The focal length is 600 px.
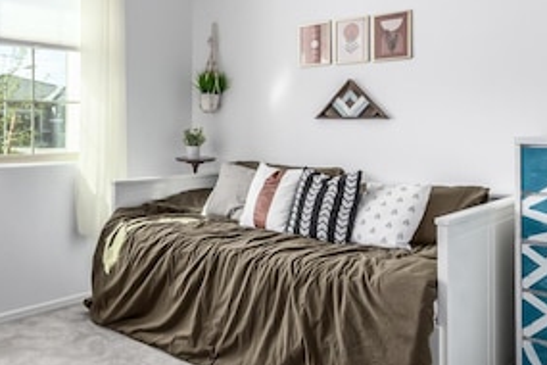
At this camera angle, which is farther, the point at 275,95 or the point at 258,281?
the point at 275,95

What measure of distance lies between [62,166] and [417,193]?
2.14m

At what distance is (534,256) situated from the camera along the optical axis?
2.87 m

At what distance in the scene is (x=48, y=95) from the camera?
369cm

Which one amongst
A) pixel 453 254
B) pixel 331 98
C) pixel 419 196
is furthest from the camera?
pixel 331 98

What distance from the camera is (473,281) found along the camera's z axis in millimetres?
2742

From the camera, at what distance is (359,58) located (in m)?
3.78

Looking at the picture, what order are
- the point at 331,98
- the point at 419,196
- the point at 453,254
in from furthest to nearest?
the point at 331,98 > the point at 419,196 > the point at 453,254

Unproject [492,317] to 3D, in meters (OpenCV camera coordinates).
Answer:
(0.94, 0.58, 2.95)

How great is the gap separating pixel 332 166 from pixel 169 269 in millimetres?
1308

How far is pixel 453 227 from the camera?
2.51 meters

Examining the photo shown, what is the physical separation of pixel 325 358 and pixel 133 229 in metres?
1.38

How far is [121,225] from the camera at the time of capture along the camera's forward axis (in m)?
3.55

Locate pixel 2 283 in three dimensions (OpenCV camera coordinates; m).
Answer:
(-1.61, 0.60, 3.43)

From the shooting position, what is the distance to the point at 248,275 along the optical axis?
296cm

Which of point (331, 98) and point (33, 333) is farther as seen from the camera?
point (331, 98)

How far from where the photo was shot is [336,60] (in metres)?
3.87

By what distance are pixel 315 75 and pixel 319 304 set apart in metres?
1.78

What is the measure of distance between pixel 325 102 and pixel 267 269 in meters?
1.46

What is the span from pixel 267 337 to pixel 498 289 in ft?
3.53

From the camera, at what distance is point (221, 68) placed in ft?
14.6

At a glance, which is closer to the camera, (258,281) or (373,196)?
(258,281)

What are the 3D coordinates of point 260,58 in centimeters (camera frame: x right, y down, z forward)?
(-10, -89, 424)
